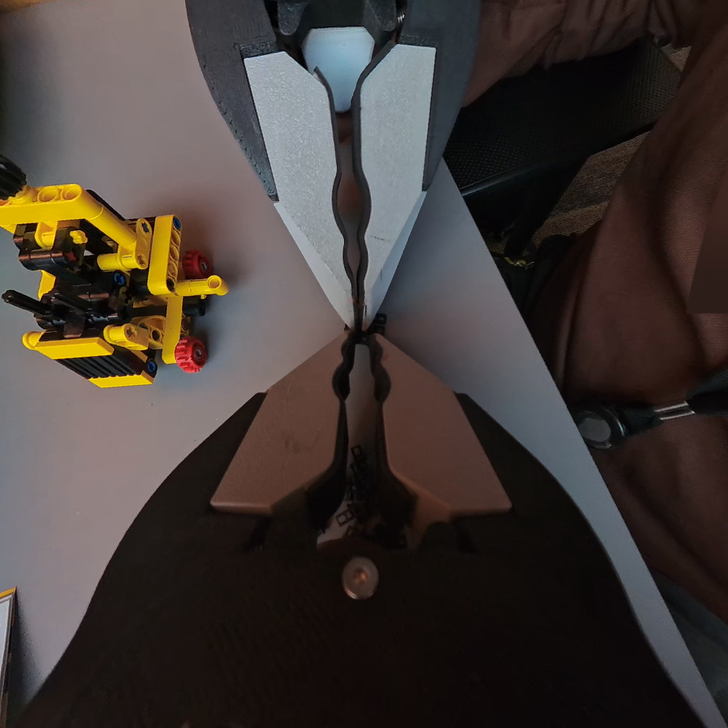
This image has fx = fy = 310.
Is point (228, 40) in front of the grey table located at (118, 98), as seen from the camera? Yes or no? -> yes
What is the Euclidean distance between point (485, 310) and the grey table located at (118, 98), in centimeters? No need to be exact. Reply in plain English. -> ~28 cm
Give the depth of point (76, 481) relative to the camera. (in centimeters) No need to be exact. Reply in plain English. -> Looks like 15 cm.
How far would I have to move to get from point (228, 40) to point (565, 462) in a straight line, in centimeters? No need to be exact. Reply in plain English. -> approx 20 cm
For this image, determine the depth of point (158, 143). (in centimeters) No need to be exact. Reply in plain English. -> Point (158, 143) sits about 20 cm away.
Along the viewing direction, how far away is point (716, 436), in centimeters? No need to be exact. Reply in plain English. -> The depth is 15 cm.
How far from point (12, 28) is point (158, 143), in centimeters? No need to be exact. Reply in plain English. -> approx 17 cm
Along the camera's viewing axis, how much farther is point (12, 28) than point (565, 462), in centimeters? No need to be exact. Reply in plain English. -> 9 cm behind.
